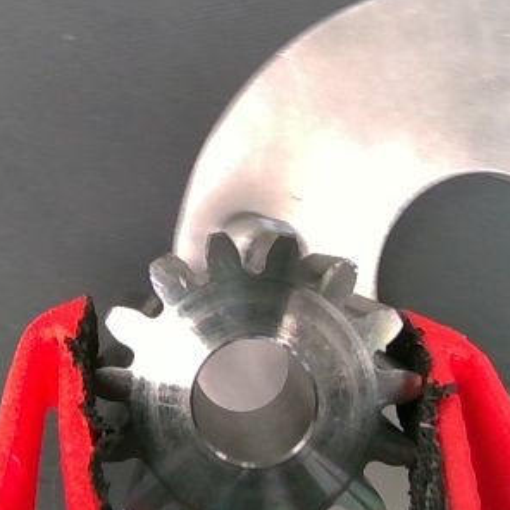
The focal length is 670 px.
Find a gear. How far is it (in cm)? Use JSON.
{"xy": [255, 447], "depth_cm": 8.0}
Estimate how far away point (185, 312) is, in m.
0.085
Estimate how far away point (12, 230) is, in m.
0.147
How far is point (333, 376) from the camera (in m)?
0.081
